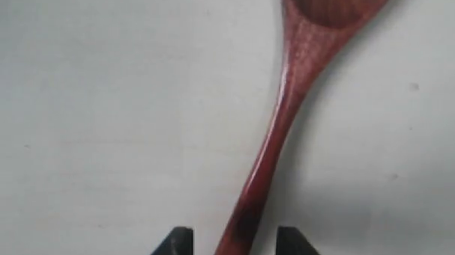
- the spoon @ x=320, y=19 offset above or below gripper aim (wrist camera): up 0.07 m
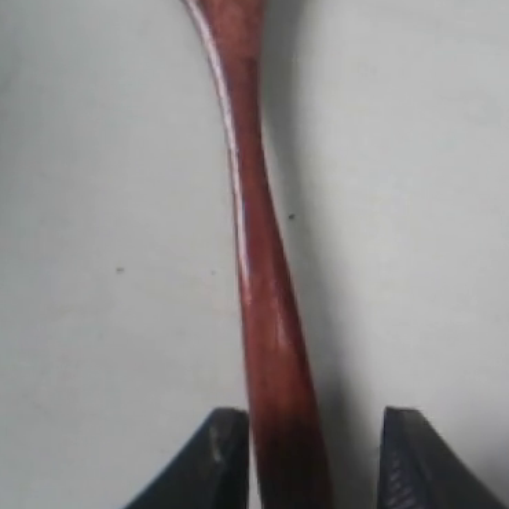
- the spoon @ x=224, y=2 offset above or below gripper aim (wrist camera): up 0.08 m
